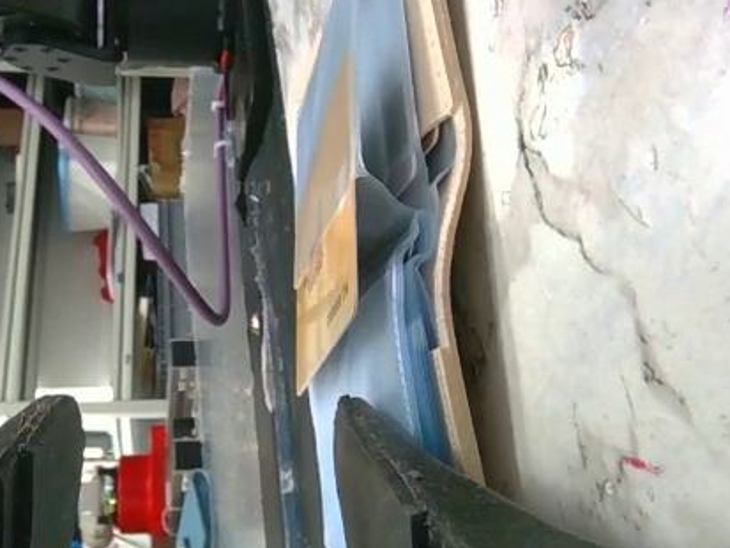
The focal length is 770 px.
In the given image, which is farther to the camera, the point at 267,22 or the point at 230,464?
the point at 230,464

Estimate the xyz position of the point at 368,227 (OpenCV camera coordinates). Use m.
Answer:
(0.000, -0.008, 0.140)

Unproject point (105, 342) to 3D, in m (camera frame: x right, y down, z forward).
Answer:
(-0.827, 0.215, 2.347)

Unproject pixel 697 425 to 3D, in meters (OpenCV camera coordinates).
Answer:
(0.034, 0.016, 0.087)

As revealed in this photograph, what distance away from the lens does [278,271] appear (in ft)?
1.09

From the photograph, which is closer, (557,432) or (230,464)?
(557,432)

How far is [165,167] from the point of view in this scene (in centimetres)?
257.7

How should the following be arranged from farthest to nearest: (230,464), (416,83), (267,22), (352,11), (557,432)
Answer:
1. (230,464)
2. (267,22)
3. (352,11)
4. (416,83)
5. (557,432)

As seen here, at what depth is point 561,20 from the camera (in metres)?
0.11

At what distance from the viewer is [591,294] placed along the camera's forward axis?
0.11 metres

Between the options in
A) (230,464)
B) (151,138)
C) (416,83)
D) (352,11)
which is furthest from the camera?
(151,138)

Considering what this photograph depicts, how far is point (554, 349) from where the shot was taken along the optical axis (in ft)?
0.38

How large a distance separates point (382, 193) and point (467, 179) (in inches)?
0.56

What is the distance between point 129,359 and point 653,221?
2221 millimetres

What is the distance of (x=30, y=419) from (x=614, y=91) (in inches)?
3.76

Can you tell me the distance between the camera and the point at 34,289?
238.5 cm

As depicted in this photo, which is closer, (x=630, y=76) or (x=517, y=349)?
(x=630, y=76)

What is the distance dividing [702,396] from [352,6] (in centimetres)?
11.7

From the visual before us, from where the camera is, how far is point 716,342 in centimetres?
8.4

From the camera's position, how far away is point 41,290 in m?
2.41

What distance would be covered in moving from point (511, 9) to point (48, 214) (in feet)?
8.85

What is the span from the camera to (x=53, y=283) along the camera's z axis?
7.982ft

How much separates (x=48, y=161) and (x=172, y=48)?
246.6cm
